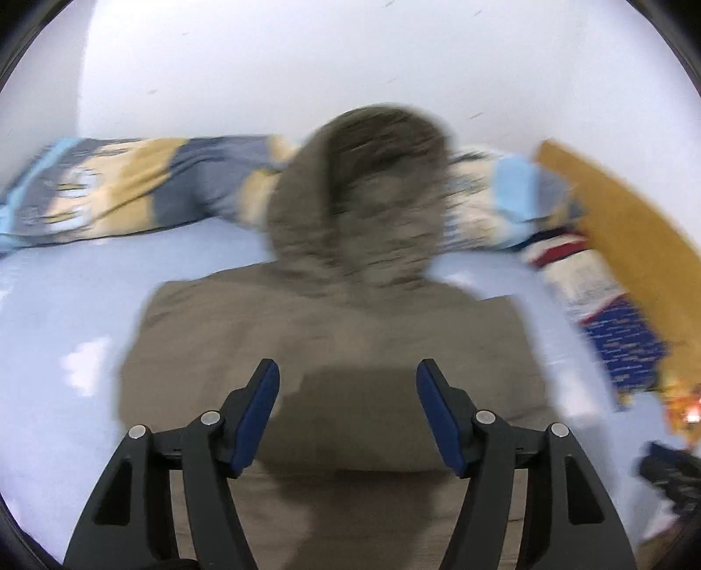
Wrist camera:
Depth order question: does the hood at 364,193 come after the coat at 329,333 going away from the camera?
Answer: yes
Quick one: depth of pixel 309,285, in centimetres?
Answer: approx. 34.0 centimetres
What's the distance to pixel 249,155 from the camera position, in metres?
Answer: approx. 0.424 metres
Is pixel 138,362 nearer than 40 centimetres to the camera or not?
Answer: yes
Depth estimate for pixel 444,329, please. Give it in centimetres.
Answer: approx. 31.1 centimetres
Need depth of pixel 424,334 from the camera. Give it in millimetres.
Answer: approx. 298 millimetres
